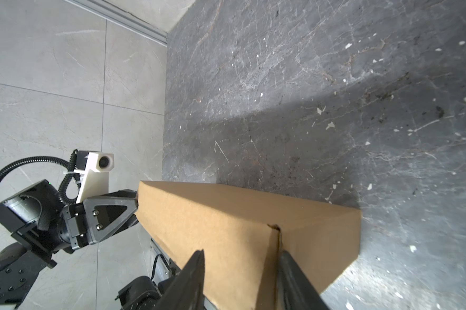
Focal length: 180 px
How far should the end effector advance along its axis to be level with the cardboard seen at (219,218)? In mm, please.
Close to 26 mm.

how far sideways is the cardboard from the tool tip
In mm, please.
Estimate: 14 mm left.

